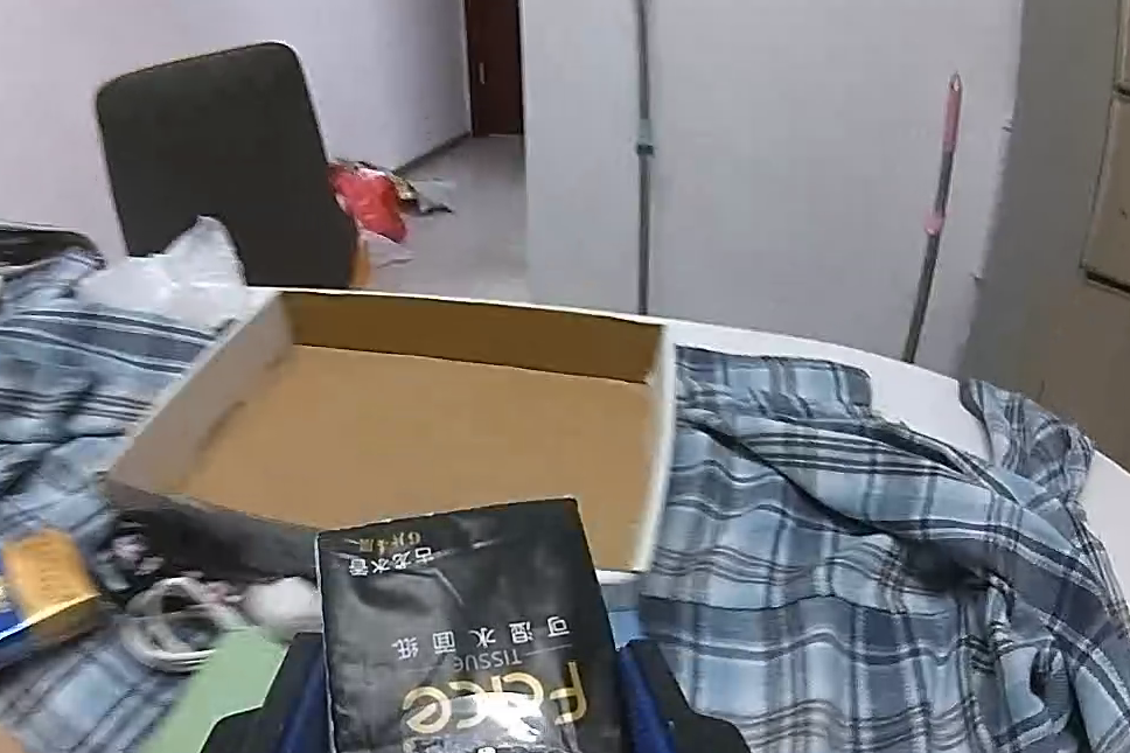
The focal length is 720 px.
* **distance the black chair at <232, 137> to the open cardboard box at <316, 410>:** 33 in
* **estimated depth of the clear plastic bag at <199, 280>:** 19 in
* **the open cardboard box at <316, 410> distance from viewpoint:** 16 in
